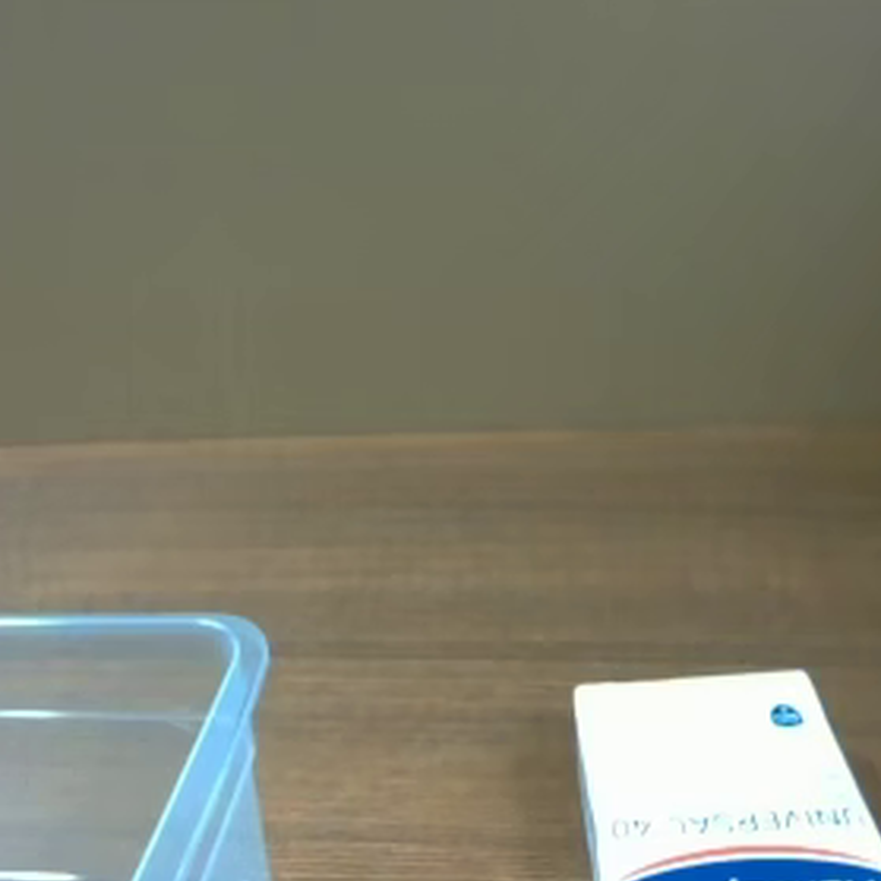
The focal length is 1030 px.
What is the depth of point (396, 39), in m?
0.540
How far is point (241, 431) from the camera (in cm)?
65.0
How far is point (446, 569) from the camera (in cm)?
49.6
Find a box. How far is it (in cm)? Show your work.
Pixel: (740, 866)
Edge pixels: (590, 857), (872, 823)
Size in pixels = √((872 − 590)² + (857 − 823)²) = 284 px
Real size ≈ 8.0 cm
Distance from the camera = focal length × real size / size in pixels = 1030 × 8.0 / 284 = 29.0 cm
